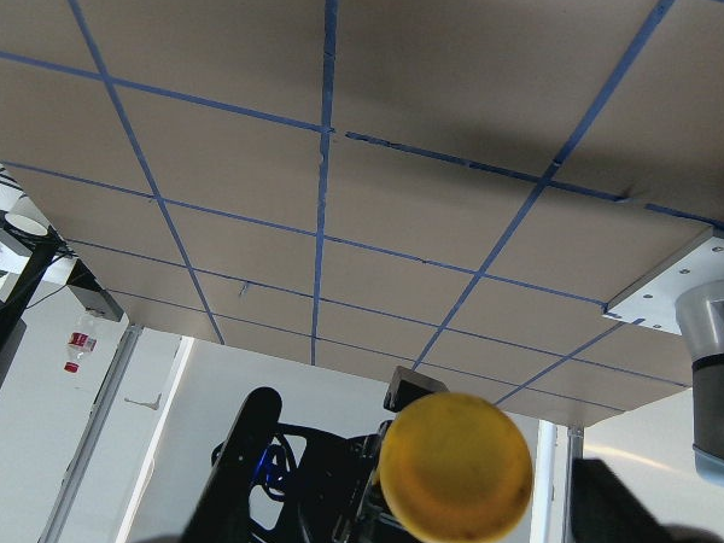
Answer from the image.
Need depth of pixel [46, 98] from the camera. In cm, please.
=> 63.0 centimetres
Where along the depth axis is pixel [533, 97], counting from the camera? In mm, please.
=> 500 millimetres
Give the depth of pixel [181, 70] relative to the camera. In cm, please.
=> 55.6 centimetres
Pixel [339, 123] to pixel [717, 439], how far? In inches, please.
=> 21.4 inches
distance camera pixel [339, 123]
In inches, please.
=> 22.9 inches
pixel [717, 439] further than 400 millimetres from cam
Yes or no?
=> yes
